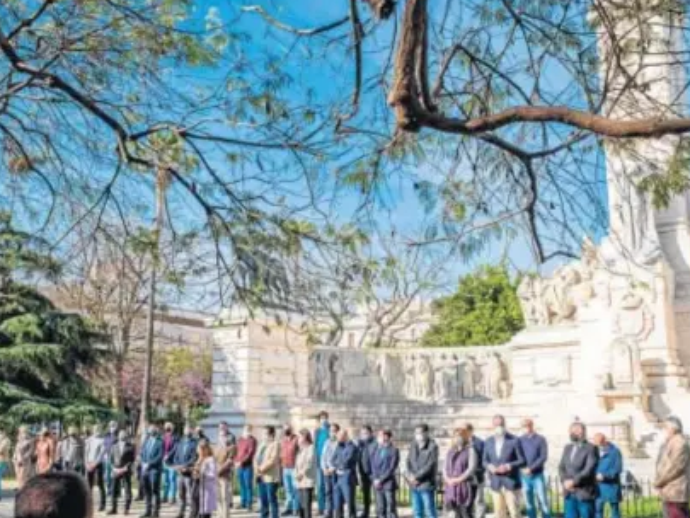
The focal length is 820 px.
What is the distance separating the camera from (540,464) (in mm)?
10816

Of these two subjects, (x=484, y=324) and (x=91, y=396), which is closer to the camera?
(x=91, y=396)

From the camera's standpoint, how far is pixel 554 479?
15475mm

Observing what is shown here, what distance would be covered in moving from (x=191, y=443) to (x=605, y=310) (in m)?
12.4

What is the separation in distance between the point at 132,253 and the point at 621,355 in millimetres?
14660

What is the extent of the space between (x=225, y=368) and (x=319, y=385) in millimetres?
3293

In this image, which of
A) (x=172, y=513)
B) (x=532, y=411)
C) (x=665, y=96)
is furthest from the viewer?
(x=532, y=411)

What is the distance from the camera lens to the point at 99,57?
7.54 m

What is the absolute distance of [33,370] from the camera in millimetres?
23959

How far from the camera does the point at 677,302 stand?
20996 mm

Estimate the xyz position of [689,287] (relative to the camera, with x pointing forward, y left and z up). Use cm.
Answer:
(2116, -902, -74)

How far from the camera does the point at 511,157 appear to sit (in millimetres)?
7180

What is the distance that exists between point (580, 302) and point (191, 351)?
26.6 m

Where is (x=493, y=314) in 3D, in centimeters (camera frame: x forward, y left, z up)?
(3887, -710, -265)

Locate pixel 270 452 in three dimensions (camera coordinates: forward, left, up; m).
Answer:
(12.78, 1.17, -3.03)

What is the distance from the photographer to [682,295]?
21072mm

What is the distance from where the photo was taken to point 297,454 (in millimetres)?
12960

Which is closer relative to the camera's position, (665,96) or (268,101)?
(268,101)

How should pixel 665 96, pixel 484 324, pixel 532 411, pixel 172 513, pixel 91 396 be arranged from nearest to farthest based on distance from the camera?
pixel 665 96 < pixel 172 513 < pixel 532 411 < pixel 91 396 < pixel 484 324

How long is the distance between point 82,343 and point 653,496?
58.2 feet

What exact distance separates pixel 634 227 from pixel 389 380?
8538mm

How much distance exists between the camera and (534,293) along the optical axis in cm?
2360

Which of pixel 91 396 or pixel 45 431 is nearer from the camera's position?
pixel 45 431
